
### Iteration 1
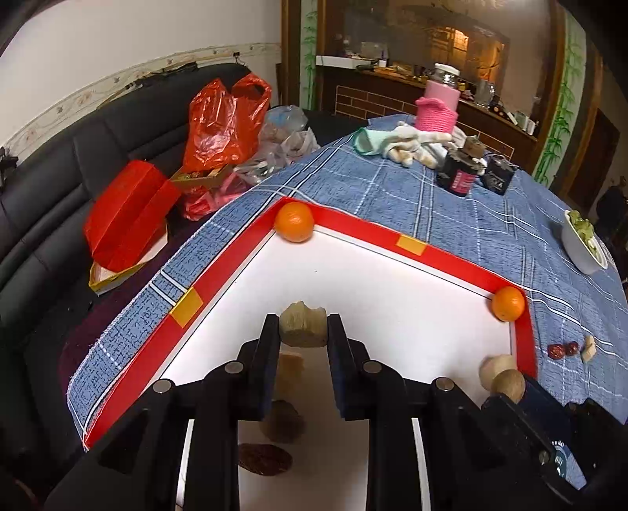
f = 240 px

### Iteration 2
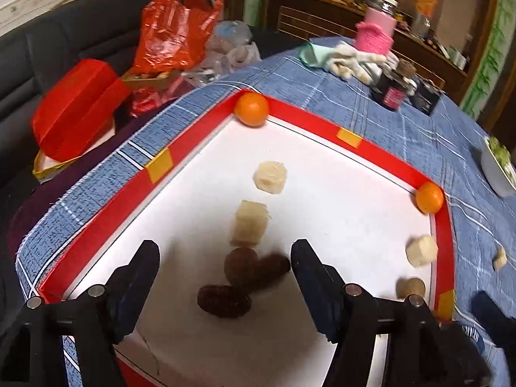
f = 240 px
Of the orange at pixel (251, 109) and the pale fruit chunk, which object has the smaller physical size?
The pale fruit chunk
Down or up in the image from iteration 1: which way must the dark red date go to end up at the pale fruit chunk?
Up
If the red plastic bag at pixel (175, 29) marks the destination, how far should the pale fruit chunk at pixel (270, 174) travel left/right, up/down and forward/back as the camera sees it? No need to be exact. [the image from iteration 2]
Left 20 centimeters, up 50 centimeters and forward 47 centimeters
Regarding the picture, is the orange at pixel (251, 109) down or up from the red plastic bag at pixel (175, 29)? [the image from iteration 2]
Down
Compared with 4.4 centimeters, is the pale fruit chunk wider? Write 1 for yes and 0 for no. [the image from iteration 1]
0
